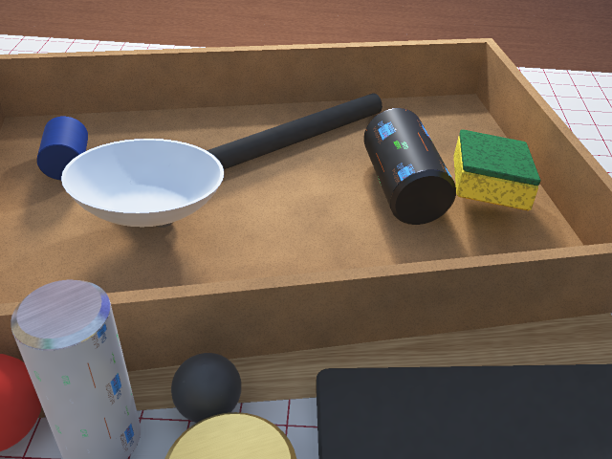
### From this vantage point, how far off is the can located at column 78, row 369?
380 millimetres

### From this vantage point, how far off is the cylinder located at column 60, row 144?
667 millimetres

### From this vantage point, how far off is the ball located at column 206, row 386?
450 millimetres

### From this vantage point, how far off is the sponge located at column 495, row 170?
591 millimetres

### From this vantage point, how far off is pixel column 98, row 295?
389 millimetres

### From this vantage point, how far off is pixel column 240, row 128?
779 millimetres

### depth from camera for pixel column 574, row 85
894 millimetres

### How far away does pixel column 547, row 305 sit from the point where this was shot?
546 millimetres

